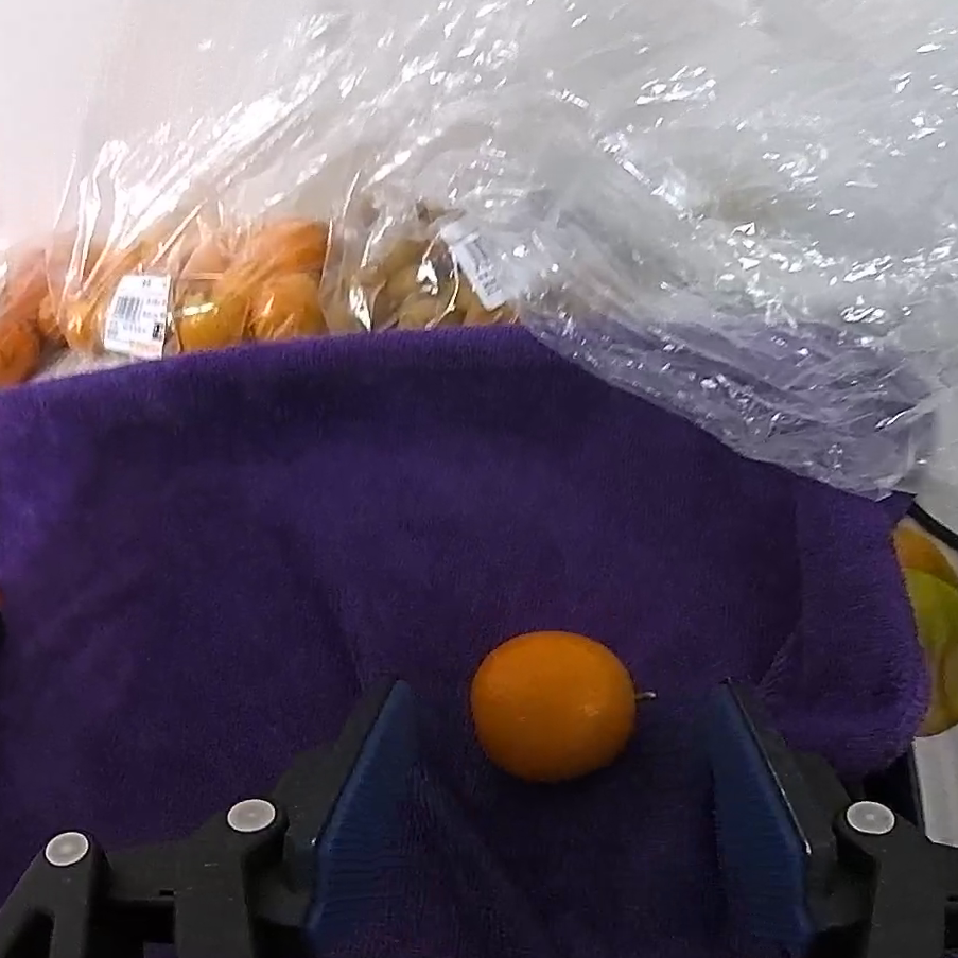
quick one: in the image, would the purple towel @ x=214, y=544 go down or up to get to the larger yellow-orange fruit @ x=550, y=698?
Answer:
down
Which side of the larger yellow-orange fruit @ x=550, y=698 is the purple towel @ x=214, y=544 on in the image, left or right?
Answer:
left
Suppose the fingers open to 2 cm. Is the larger yellow-orange fruit @ x=550, y=698 narrow enough to slip between them?
Answer:
no
Which is it for the larger yellow-orange fruit @ x=550, y=698 to reach the purple towel @ x=214, y=544: farther from the camera, or closer to it?
Answer:
farther
